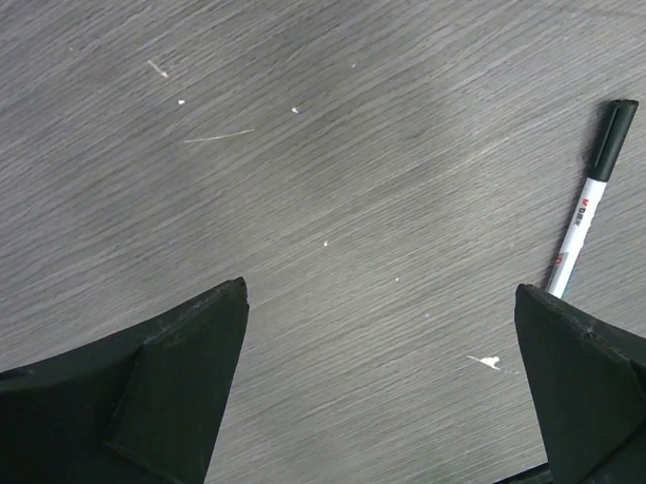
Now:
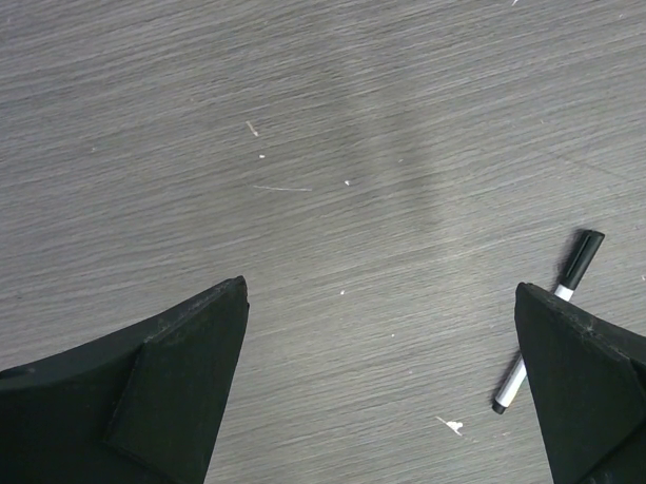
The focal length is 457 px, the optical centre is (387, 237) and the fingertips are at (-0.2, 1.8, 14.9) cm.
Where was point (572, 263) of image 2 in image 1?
[600, 148]
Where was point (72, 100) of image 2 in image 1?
out of view
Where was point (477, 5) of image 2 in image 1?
out of view
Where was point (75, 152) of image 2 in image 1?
out of view
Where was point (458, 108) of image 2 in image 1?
out of view
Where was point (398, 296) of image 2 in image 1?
[393, 234]
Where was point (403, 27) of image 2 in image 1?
out of view
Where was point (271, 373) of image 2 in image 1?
[272, 348]
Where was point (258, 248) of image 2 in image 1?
[213, 214]
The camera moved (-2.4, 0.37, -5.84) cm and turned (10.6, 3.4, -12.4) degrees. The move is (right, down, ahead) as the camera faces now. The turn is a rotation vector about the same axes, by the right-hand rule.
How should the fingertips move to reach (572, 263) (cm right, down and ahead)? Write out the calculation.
Same point in image 1: (600, 148)
Lens distortion: small
Without the rotation = (600, 148) rotated by (-10.6, -3.4, 12.4) degrees = (571, 277)
Parallax in y = 277 - 263 = 14 px
Pixels from centre = 277 - 237 = 40 px
Depth = (focal length * move down - pixels from centre * move ahead) / parallax = (457 * 0.37 - 40 * (-5.84)) / 14 = (169.09 - (-233.6)) / 14 = 402.69 / 14 = 28.8 cm
Right of the camera = (x - centre x) * depth / focal length = (572 - 387) * 28.8 / 457 = 11.7 cm
Down from the camera = (y - centre y) * depth / focal length = (263 - 237) * 28.8 / 457 = 1.6 cm
Offset = (right, down, depth) - fingertips = (11.7, 1.6, 28.8) - (-0.2, 1.8, 14.9) = (11.9, -0.2, 13.9) cm
Would closing now pinch that exact spot? no
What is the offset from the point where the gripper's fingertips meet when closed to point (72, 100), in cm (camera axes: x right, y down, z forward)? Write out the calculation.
Same point in image 1: out of view, so can't triangulate
Depth: about 27.8 cm
Right of the camera: about -19.5 cm
Down from the camera: about -8.4 cm
Offset = (right, down, depth) - fingertips = (-19.5, -8.4, 27.8) - (-0.2, 1.8, 14.9) = (-19.3, -10.2, 12.9) cm
Would closing now pinch that exact spot? no
